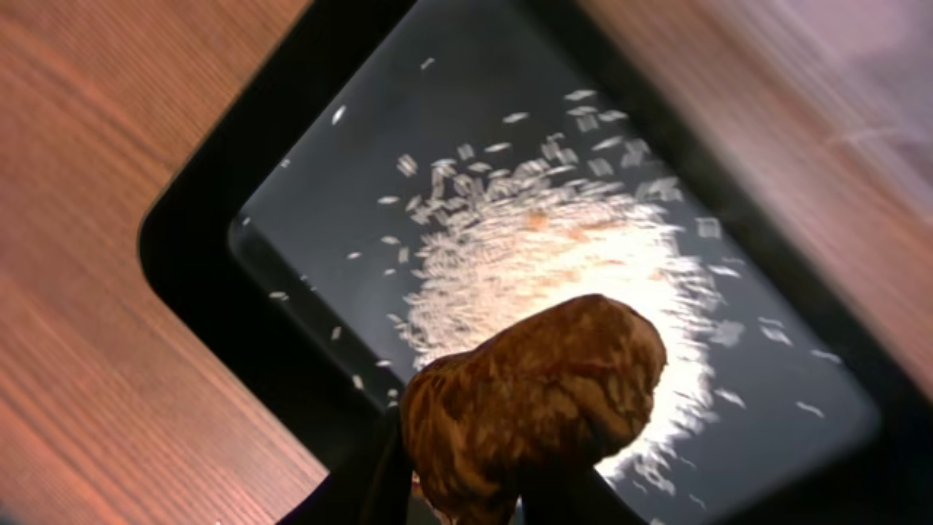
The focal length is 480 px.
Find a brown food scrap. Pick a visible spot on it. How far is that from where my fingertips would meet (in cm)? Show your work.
Where the fingertips would meet: at (463, 431), depth ≈ 9.5 cm
Brown food scrap: at (526, 406), depth ≈ 7.1 cm
Forward = object depth − fingertip depth = 7.1 − 9.5 = -2.4 cm
Right of the fingertips ≈ 1.0 cm
Down from the fingertips ≈ -1.2 cm
Straight-line distance = √(forward² + right² + down²) = √((-2.4)² + 1.0² + (-1.2)²) = 2.9 cm
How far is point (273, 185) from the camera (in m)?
0.210
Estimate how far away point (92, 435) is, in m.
0.269
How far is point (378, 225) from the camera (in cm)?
20.5
